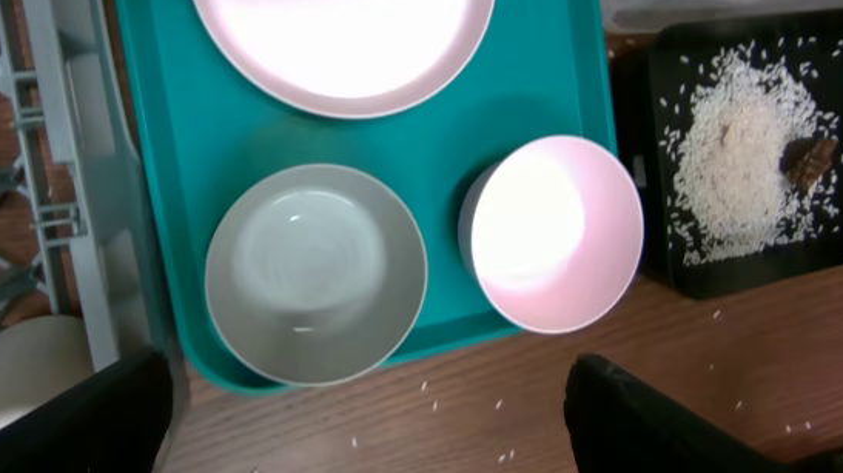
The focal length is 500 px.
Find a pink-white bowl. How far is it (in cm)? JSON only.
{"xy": [552, 216], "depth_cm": 34.8}
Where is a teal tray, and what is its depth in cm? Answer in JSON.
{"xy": [224, 136], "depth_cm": 29.8}
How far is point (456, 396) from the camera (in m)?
0.343
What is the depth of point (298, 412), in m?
0.318
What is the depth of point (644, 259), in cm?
35.3
